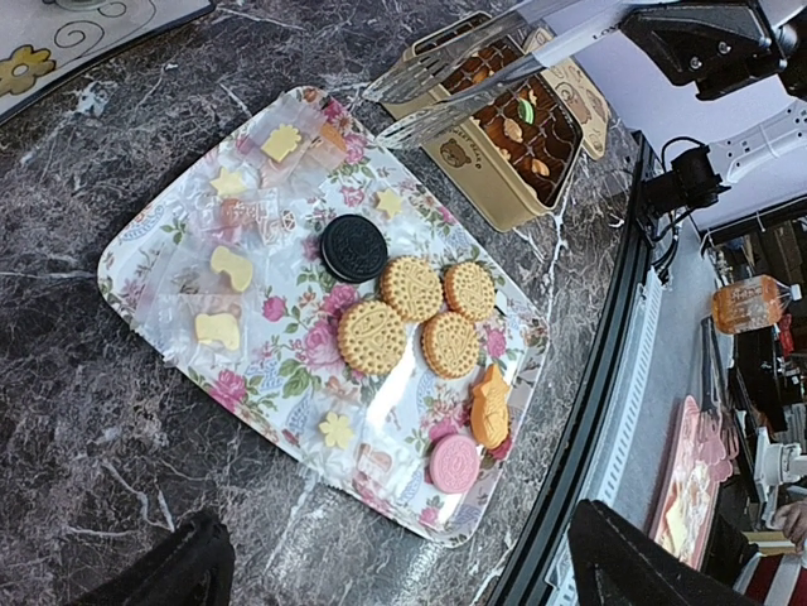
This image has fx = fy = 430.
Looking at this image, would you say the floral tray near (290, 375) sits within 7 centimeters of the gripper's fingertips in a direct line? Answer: No
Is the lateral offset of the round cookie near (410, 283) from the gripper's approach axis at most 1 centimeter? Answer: No
